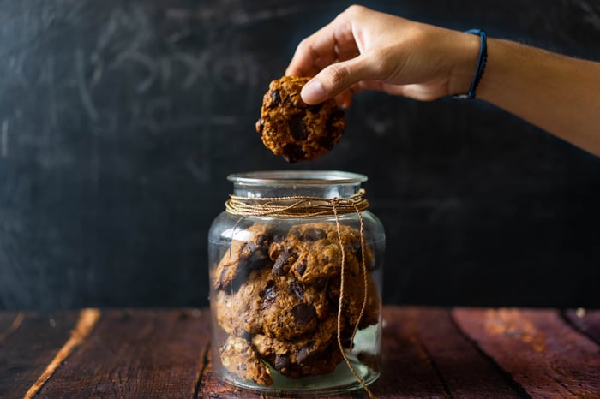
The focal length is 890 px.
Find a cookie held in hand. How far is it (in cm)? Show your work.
Position in the image: (297, 122)
Endpoints: (263, 98), (333, 146)
Apparent size = √((333 − 263)² + (146 − 98)²) = 85 px
True size ≈ 6.8 cm
Depth = focal length × true size ÷ apparent size = 890 × 6.8 ÷ 85 = 71.2 cm
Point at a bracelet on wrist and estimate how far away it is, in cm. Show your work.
Position in the image: (479, 64)
Endpoints: (470, 98), (484, 31)
Apparent size = √((484 − 470)² + (98 − 31)²) = 68 px
True size ≈ 6.0 cm
Depth = focal length × true size ÷ apparent size = 890 × 6.0 ÷ 68 = 78.5 cm
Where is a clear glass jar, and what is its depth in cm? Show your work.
Position in the image: (296, 288)
Endpoints: (294, 170), (297, 395)
Apparent size = √((297 − 294)² + (395 − 170)²) = 225 px
True size ≈ 17.6 cm
Depth = focal length × true size ÷ apparent size = 890 × 17.6 ÷ 225 = 69.6 cm
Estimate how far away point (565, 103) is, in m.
0.80
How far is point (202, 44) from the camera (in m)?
0.96
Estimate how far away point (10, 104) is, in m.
0.97
